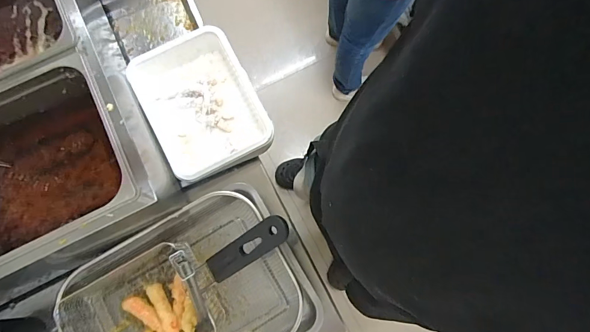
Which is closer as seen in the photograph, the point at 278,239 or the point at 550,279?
the point at 550,279

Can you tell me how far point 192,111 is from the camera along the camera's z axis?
689 mm

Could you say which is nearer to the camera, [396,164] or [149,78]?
[396,164]

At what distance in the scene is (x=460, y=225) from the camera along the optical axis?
306mm

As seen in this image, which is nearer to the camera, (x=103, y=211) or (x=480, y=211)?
(x=480, y=211)

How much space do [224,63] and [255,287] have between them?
0.433 meters

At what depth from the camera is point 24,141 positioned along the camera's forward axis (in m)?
0.619

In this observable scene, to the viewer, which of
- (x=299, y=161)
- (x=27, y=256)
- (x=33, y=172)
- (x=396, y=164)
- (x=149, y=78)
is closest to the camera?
(x=396, y=164)

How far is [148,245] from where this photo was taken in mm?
616

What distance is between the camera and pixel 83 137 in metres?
0.626

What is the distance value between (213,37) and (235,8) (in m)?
1.022

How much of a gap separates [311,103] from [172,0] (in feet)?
2.824

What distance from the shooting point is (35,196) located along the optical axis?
587 mm

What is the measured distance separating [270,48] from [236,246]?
4.328 ft

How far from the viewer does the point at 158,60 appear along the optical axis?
2.176ft

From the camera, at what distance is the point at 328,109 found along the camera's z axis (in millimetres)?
1567

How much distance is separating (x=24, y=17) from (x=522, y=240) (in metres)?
0.810

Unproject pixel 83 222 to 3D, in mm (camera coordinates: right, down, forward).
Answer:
(-295, 79, 494)

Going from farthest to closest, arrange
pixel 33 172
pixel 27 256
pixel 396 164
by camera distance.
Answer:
pixel 33 172
pixel 27 256
pixel 396 164

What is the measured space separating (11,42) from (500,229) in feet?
2.563

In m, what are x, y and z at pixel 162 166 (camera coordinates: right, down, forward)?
(-0.240, 0.000, 0.640)

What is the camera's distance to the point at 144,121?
654 mm

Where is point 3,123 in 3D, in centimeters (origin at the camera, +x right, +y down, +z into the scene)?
(-48.7, -7.1, 59.4)
